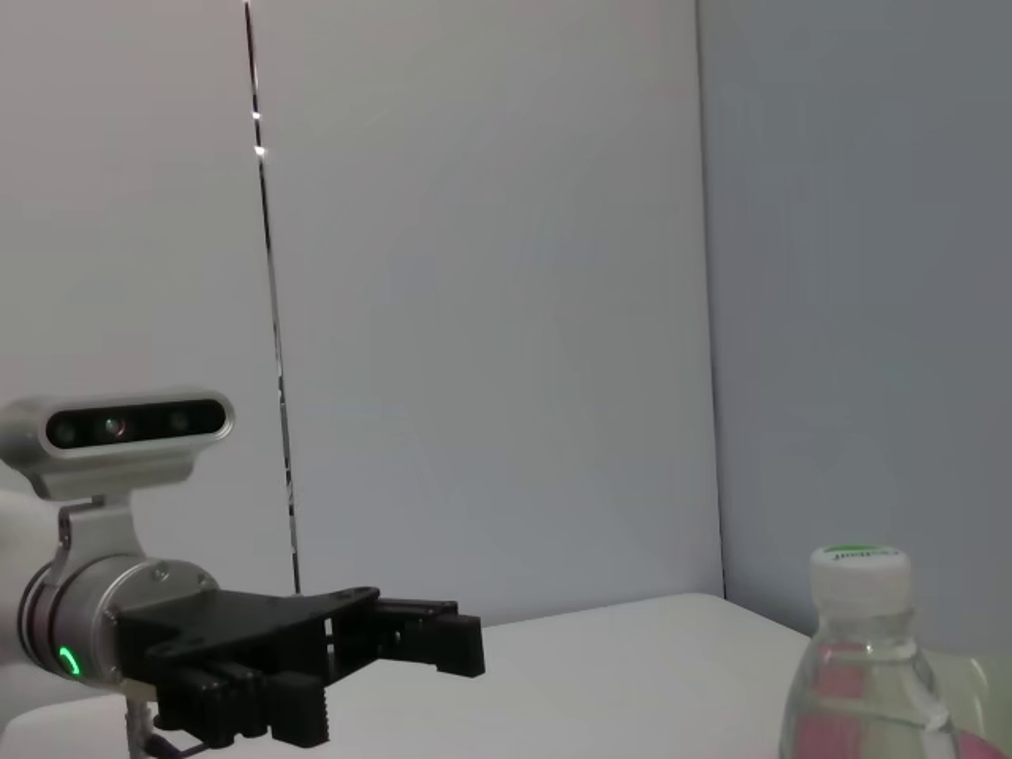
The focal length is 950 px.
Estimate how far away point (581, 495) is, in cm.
89.2
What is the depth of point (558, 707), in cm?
66.0
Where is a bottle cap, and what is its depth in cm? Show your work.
Position in the image: (859, 581)
Edges: (860, 546), (860, 617)
Apparent size = 617 − 546 = 71 px
True size ≈ 2.3 cm
Depth = focal length × true size ÷ apparent size = 950 × 2.3 ÷ 71 = 30.8 cm
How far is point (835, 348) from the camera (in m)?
0.752
